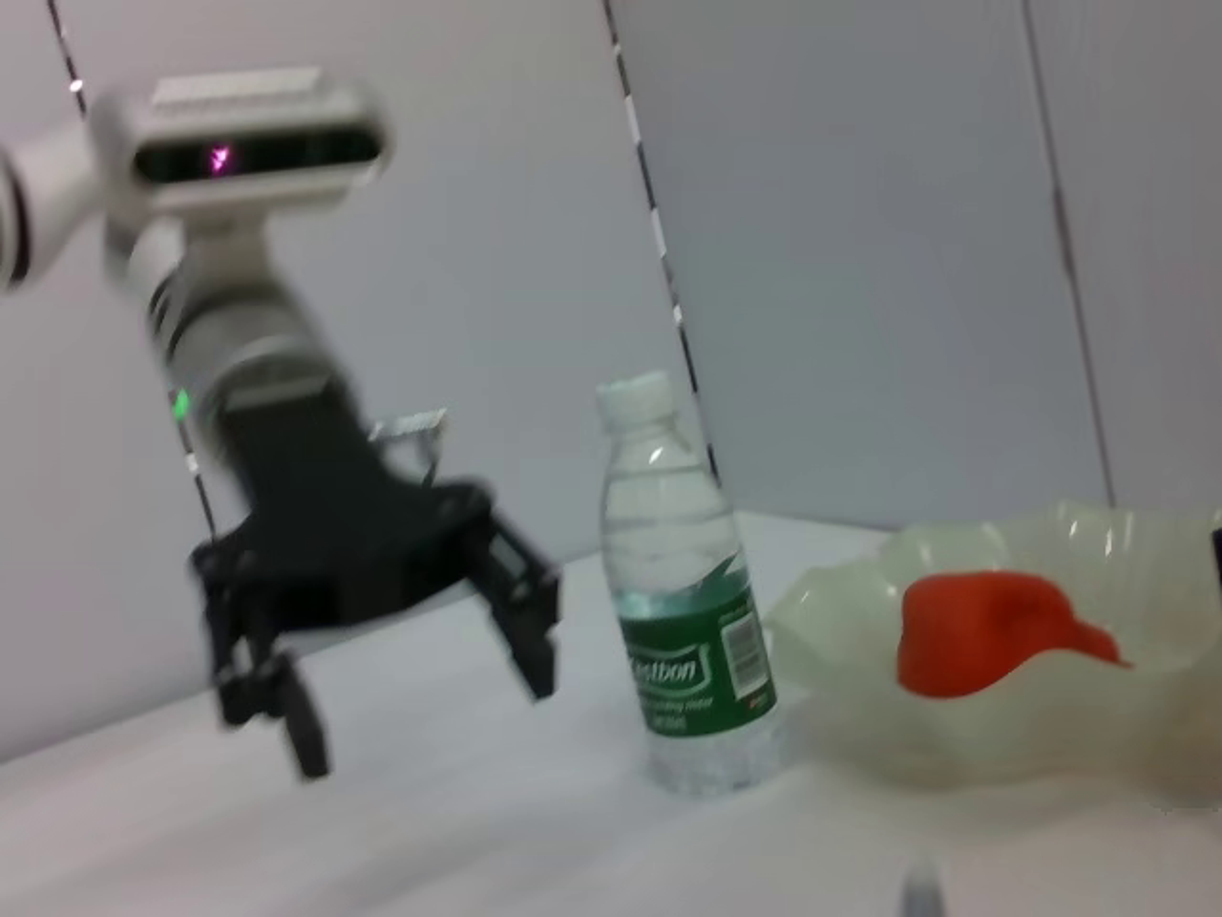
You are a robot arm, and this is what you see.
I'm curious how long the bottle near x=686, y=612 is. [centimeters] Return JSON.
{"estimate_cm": 17.5}

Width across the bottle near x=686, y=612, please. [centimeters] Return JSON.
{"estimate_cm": 5.8}

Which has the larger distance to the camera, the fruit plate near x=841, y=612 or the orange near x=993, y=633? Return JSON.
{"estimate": "fruit plate"}

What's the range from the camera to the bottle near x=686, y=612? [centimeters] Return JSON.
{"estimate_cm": 46.4}

